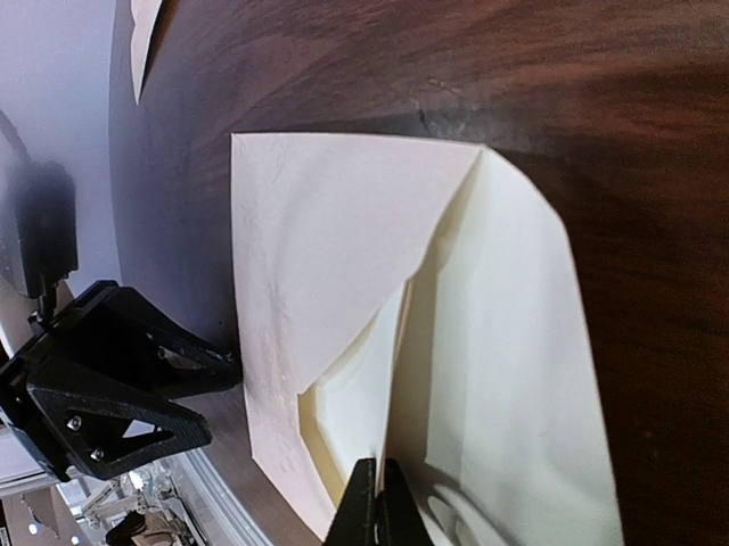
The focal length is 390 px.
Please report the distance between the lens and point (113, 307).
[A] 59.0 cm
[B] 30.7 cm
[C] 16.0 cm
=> C
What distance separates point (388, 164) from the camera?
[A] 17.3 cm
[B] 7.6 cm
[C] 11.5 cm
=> B
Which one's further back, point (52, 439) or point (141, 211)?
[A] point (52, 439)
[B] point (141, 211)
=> B
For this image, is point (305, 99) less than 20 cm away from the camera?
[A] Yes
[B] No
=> A
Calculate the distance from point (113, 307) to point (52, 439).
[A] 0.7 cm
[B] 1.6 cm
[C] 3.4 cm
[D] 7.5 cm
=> D
